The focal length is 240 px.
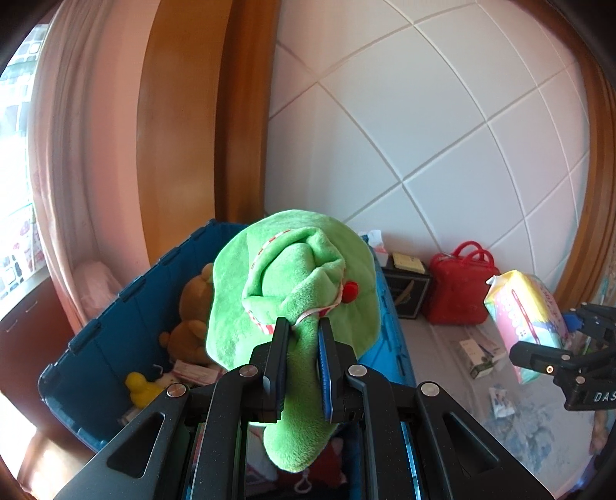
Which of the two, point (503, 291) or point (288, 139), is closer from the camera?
point (503, 291)

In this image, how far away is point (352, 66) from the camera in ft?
1.74

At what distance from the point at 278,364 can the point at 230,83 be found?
0.70 m

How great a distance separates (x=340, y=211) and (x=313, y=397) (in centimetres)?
70.3

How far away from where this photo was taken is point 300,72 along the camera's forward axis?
0.56 metres

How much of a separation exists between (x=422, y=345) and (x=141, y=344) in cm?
73.4

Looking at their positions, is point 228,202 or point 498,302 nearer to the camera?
point 498,302

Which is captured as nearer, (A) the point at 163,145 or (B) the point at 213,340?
(B) the point at 213,340

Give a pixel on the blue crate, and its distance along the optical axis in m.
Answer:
(116, 307), 0.255 m

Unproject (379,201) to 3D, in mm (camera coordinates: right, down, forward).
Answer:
(242, -197, 719)

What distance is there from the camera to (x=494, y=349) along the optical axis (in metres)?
0.54

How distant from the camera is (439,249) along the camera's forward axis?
30.00 inches

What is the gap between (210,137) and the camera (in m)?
0.53

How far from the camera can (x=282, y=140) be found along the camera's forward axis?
2.185 feet

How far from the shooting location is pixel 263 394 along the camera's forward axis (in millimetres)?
73

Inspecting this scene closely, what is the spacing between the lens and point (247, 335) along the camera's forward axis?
144mm

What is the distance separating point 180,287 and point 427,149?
0.78m

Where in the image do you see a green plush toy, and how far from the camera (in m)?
[292,276], 0.137 m

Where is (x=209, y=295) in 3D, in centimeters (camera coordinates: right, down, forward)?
(-16.5, 5.7, 39.1)
